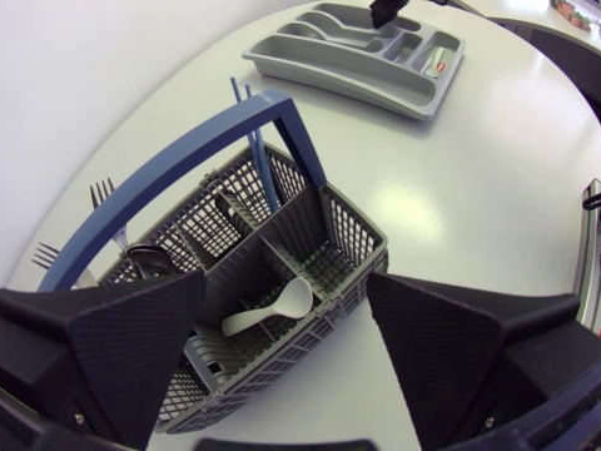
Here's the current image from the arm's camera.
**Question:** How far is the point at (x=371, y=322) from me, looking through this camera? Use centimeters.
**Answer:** around 27.1 centimeters

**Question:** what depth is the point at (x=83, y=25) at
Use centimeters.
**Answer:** around 34.6 centimeters

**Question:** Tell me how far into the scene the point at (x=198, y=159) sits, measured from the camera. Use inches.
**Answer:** around 4.8 inches

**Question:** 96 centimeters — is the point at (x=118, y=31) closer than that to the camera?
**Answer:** yes

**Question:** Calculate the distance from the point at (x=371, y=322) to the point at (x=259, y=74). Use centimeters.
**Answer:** around 48.6 centimeters

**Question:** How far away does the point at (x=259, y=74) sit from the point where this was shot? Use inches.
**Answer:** around 19.8 inches

